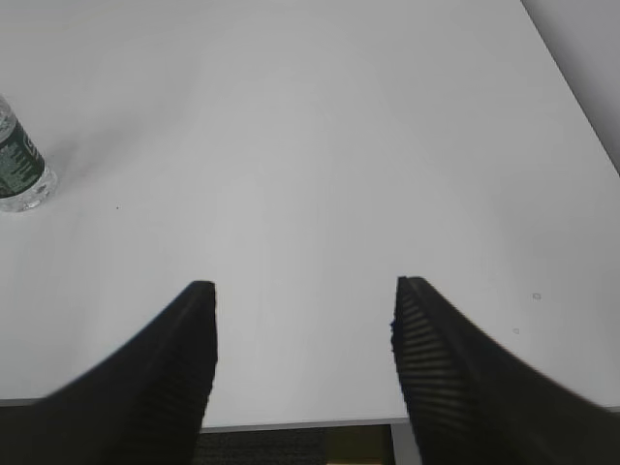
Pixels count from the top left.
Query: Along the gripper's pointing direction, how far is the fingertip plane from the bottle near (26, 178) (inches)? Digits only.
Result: 11.4
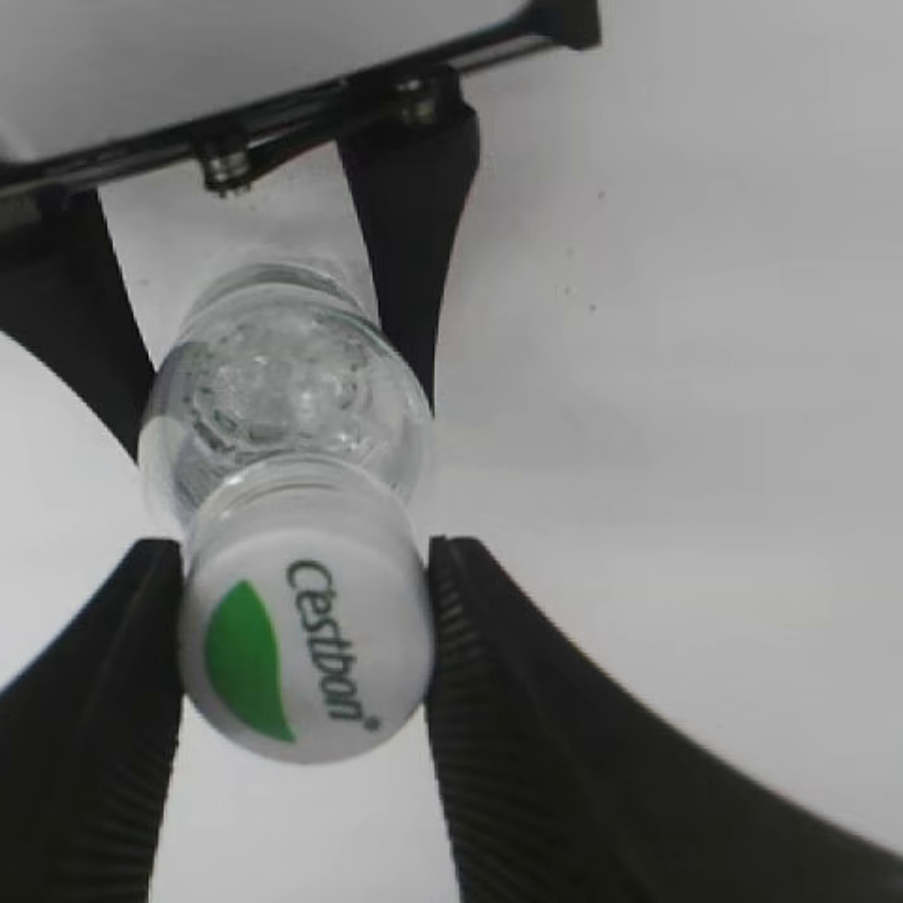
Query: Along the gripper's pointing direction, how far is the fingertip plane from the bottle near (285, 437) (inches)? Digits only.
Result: 1.6
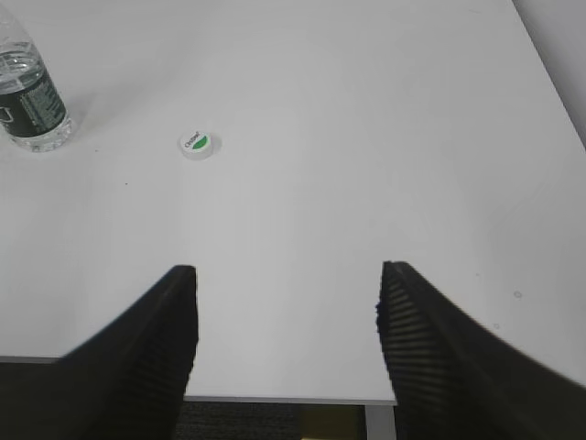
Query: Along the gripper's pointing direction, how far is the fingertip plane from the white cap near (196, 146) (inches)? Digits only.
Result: 13.1
